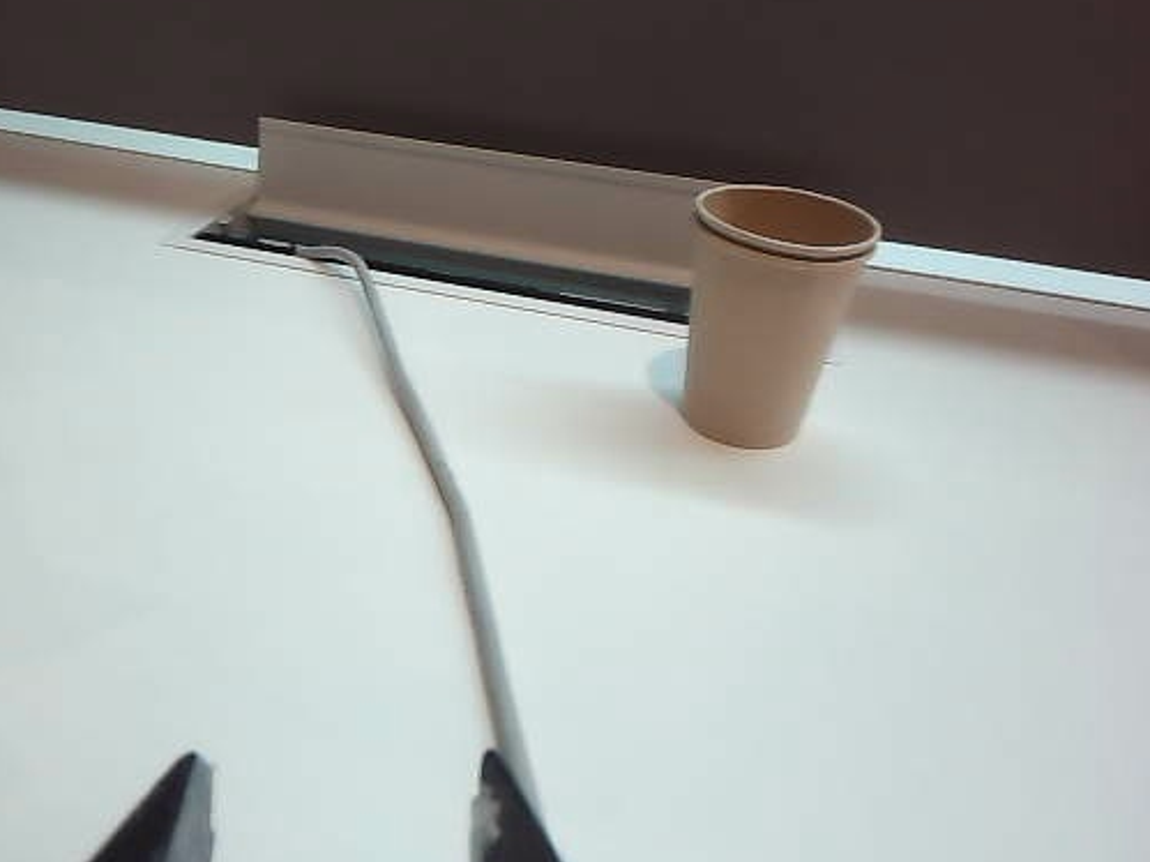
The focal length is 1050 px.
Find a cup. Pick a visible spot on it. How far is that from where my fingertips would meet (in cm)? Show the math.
Where the fingertips would meet: pixel (346, 775), depth ≈ 9.6 cm
Cup: pixel (782, 254), depth ≈ 40.9 cm
Forward = object depth - fingertip depth = 40.9 - 9.6 = 31.3 cm
Right of the fingertips ≈ 14.1 cm
Down from the fingertips ≈ -8.1 cm
Distance = √(forward² + right² + down²) = √(31.3² + 14.1² + (-8.1)²) = 35.3 cm
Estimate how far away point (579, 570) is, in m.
0.377
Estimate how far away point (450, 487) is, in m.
0.413
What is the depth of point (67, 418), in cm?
44.9
